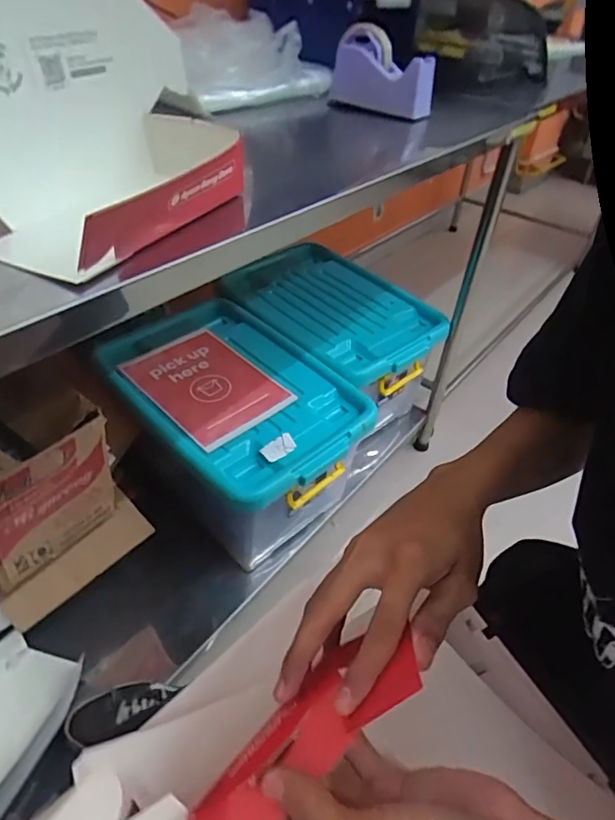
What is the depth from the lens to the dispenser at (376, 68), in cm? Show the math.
Edges: (335, 58), (434, 82)
Real size parallel to the image plane ≈ 15.5 cm
Size in pixels = √((434 - 335)² + (82 - 58)²) = 102 px
Focal length ≈ 520 px
Distance from the camera = focal length · real size / size in pixels = 520 · 15.5 / 102 = 79.0 cm
